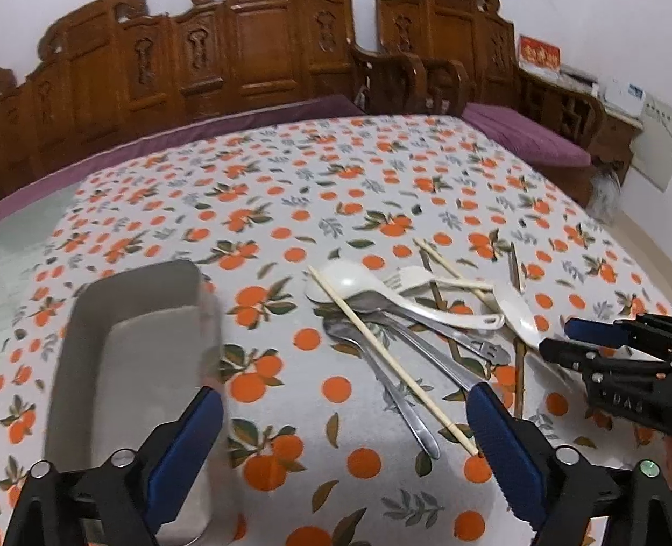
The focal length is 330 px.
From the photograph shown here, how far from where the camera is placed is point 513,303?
0.244 meters

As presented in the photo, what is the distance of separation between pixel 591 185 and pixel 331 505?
1402 mm

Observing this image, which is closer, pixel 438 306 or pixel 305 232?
pixel 438 306

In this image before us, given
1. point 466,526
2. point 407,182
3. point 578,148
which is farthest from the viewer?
point 578,148

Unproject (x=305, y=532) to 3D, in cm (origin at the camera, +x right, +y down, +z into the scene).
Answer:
(-1.9, 15.1, 15.0)

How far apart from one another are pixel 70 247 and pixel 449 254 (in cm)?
50.0

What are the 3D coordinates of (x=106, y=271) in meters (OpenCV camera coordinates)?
(-0.269, -0.007, 0.320)

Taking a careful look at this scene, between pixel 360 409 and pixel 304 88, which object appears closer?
pixel 360 409

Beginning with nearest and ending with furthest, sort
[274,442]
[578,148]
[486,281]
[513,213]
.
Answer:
[274,442], [486,281], [513,213], [578,148]

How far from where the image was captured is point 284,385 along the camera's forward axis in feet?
0.737

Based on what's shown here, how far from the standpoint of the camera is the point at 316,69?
110.1 cm

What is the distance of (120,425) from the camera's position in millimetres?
191

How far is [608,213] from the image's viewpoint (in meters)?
1.279

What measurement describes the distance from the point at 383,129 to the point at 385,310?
45.7 cm

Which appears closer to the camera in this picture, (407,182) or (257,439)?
(257,439)

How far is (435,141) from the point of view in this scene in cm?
56.6

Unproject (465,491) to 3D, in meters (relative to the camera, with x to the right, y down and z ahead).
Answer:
(0.081, 0.136, 0.163)

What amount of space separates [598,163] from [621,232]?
393mm

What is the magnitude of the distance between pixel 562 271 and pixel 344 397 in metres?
0.281

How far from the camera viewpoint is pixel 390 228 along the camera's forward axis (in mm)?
359

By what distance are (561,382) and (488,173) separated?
1.206 feet

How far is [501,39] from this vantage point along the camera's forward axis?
44.49 inches

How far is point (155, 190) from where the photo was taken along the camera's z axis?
17.78 inches
